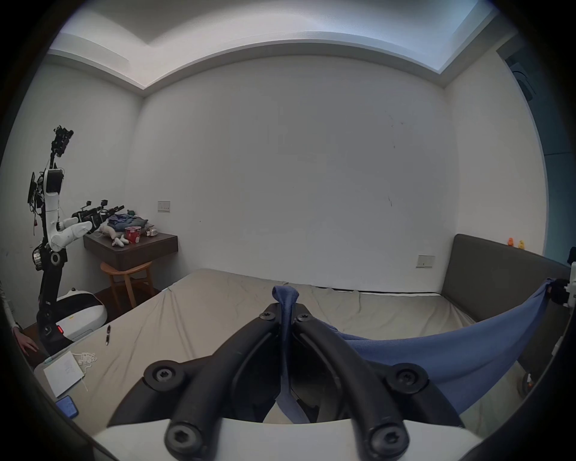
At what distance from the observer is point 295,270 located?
3.799 ft

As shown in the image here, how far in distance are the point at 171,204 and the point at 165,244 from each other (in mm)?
357

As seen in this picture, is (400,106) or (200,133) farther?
(200,133)

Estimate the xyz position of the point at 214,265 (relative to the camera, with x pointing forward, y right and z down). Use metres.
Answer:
(1.253, -0.581, 0.268)

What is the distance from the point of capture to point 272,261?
3.849ft

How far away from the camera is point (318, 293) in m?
1.047

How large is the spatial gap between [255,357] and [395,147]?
1314mm

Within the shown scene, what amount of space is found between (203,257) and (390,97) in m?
1.927

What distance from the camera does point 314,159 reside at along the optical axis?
3.409 feet

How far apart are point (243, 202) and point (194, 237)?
52.1cm

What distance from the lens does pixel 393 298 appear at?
98.3cm

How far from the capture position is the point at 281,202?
1.110 metres

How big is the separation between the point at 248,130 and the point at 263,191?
18.75 inches

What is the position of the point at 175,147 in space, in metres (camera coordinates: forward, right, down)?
(1.171, -0.995, -0.738)

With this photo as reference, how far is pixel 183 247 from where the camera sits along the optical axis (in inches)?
50.54

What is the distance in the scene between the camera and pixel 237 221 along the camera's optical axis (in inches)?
46.16

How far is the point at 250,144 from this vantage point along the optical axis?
1.085 metres

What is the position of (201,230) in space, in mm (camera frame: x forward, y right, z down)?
(1230, -680, -6)

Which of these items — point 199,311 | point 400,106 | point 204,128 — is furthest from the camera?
point 204,128

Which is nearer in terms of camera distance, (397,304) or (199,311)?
(199,311)

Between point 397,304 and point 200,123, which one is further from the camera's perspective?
point 200,123

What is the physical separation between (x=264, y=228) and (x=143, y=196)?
134.0 cm

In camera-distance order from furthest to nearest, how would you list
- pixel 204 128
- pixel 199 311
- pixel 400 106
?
pixel 204 128 > pixel 400 106 > pixel 199 311
